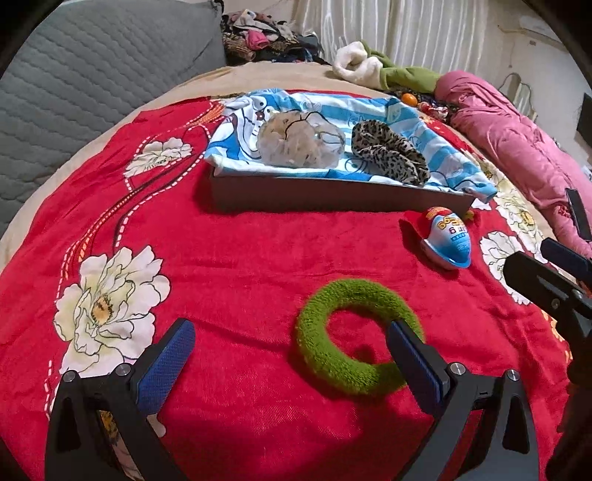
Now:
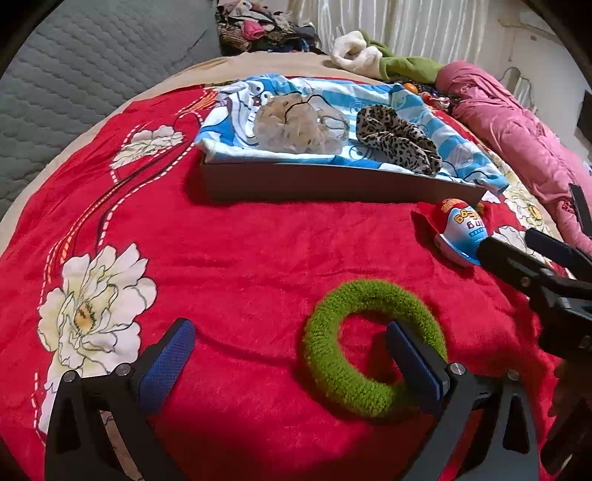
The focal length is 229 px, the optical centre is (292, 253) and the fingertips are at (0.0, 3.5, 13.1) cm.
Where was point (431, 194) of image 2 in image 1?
[419, 203]
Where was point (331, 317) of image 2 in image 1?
[319, 308]
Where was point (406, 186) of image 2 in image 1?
[395, 196]
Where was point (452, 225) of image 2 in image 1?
[435, 231]
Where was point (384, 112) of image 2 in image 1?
[378, 127]
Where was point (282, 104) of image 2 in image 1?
[282, 121]
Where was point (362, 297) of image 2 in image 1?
[347, 292]
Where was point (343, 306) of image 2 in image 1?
[331, 300]
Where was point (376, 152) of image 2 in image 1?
[370, 165]
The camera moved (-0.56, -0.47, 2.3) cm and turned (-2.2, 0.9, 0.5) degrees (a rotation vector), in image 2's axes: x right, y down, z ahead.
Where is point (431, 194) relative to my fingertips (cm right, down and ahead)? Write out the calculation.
Match in image 1: (419, 203)
Lens distortion: too large to triangulate
Estimated depth ≈ 19.2 cm
Right of the camera ≈ 13.9 cm
Down from the camera ≈ -5.8 cm
From the fingertips = (right, down, depth) - fingertips = (13.9, -5.8, 19.2) - (0.0, 3.5, 13.1) = (13.9, -9.3, 6.1) cm
Between the fingers? no
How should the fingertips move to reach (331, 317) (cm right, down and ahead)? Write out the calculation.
Match in image 1: (319, 308)
Lens distortion: small
With the camera's turn undone = (319, 308) rotated by (2.2, -0.9, -0.5) degrees = (316, 298)
Shift in y = 298 - 317 = -19 px
Pixels from centre = 298 - 253 = 45 px
Depth = (focal length × move down - pixels from centre × move ahead) / shift = (229 × (-0.47) - 45 × 2.3) / (-19) = (-107.63 - 103.5) / (-19) = -211.13 / (-19) = 11.1 cm
Right of the camera = (x - centre x) × depth / focal length = (331 - 292) × 11.1 / 229 = 1.9 cm
Down from the camera = (y - centre y) × depth / focal length = (317 - 253) × 11.1 / 229 = 3.1 cm
From the fingertips = (right, down, depth) - fingertips = (1.9, 3.1, 11.1) - (0.0, 3.5, 13.1) = (1.9, -0.4, -2.0) cm
Between the fingers? yes
